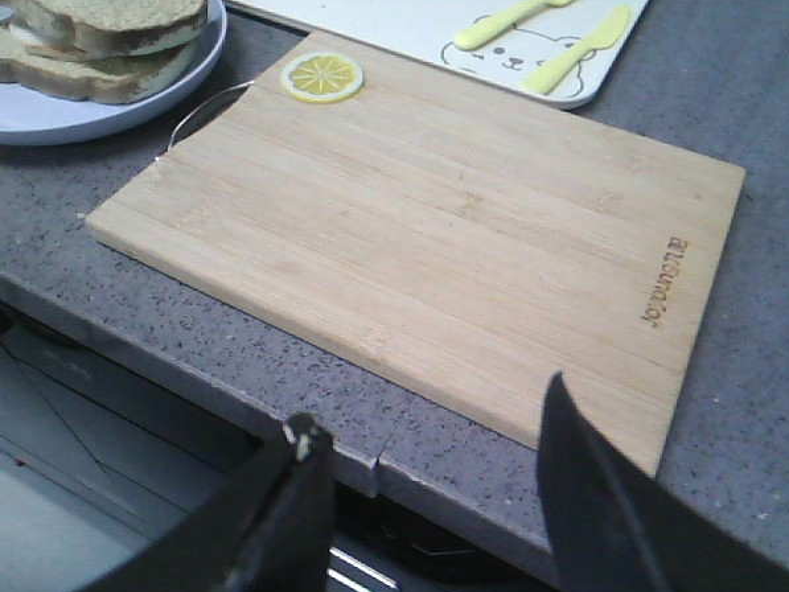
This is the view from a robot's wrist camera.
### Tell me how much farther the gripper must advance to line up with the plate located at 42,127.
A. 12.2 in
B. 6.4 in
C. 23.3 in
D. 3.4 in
A. 12.2 in

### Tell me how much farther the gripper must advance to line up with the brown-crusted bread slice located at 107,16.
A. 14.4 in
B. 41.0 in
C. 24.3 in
A. 14.4 in

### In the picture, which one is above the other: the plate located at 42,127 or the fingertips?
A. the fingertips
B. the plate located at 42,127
B. the plate located at 42,127

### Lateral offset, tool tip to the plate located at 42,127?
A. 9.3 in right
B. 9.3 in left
B. 9.3 in left

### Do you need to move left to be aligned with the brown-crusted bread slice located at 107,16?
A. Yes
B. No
A. Yes

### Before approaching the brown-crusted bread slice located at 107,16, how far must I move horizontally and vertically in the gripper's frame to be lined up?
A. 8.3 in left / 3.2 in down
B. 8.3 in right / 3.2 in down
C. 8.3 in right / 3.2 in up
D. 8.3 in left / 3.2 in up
D. 8.3 in left / 3.2 in up

